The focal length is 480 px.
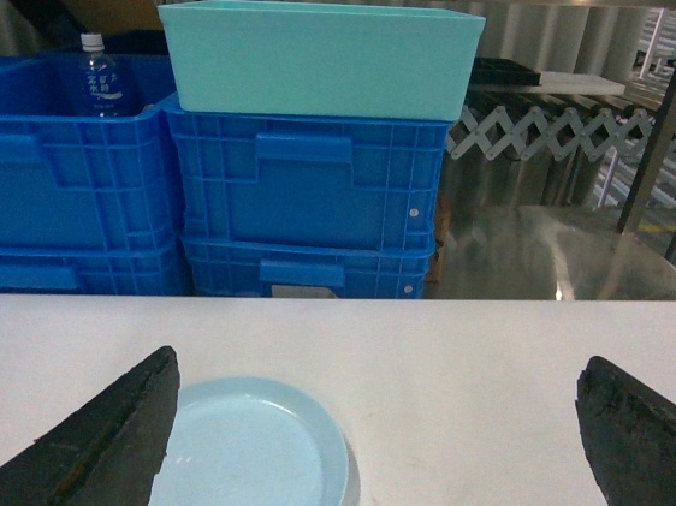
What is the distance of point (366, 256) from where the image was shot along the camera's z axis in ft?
1.892

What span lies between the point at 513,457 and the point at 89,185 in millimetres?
484

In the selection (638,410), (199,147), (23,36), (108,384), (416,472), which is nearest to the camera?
(638,410)

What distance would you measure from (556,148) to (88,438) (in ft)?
4.806

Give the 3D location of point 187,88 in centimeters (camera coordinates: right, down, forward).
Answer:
(-15.3, -16.7, 48.8)

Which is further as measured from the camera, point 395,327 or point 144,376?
point 395,327

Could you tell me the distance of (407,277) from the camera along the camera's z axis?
59.5cm

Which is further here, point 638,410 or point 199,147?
point 199,147

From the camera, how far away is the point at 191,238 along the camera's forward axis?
579 millimetres

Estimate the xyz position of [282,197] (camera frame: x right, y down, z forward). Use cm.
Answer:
(-6.5, -6.3, 55.3)

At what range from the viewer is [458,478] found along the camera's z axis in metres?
0.370

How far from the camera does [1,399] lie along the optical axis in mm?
422

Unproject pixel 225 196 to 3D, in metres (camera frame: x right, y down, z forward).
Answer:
(-0.129, -0.065, 0.551)

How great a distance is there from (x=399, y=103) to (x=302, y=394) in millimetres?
302

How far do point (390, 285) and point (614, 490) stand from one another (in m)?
0.512

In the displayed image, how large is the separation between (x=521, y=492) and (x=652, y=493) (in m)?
0.328

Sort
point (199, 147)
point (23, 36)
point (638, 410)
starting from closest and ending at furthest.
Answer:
point (638, 410) < point (199, 147) < point (23, 36)

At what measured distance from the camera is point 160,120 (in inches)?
20.32

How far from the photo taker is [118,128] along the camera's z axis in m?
0.480

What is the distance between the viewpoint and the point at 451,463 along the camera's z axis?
381mm

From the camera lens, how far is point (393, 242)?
0.577 metres

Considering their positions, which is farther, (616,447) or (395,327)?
(395,327)

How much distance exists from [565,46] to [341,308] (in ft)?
5.354
